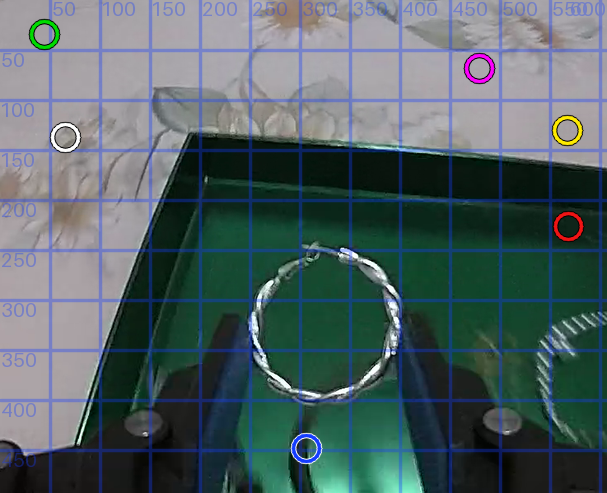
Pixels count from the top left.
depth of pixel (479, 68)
33.4cm.

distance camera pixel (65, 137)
29.1cm.

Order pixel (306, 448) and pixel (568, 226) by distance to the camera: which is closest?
Pixel (306, 448).

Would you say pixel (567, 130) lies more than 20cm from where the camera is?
Yes.

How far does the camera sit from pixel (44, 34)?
37.5cm.

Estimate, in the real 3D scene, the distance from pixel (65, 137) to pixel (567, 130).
32.7cm.

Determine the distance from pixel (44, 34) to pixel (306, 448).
39.6cm.

